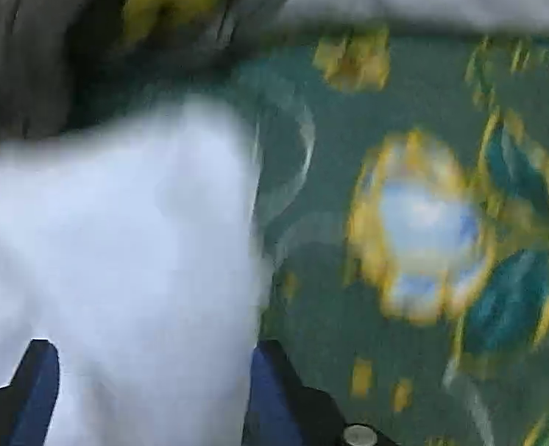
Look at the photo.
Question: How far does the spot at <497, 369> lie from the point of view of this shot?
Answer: 7 in

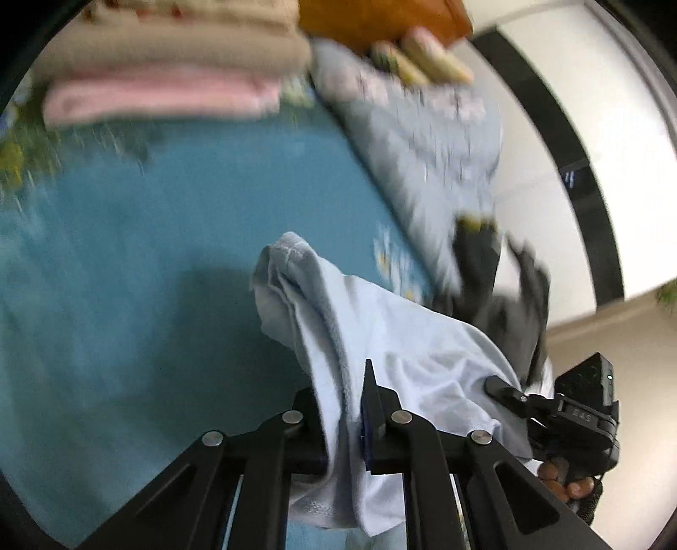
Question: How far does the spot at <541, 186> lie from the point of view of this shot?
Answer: 45 in

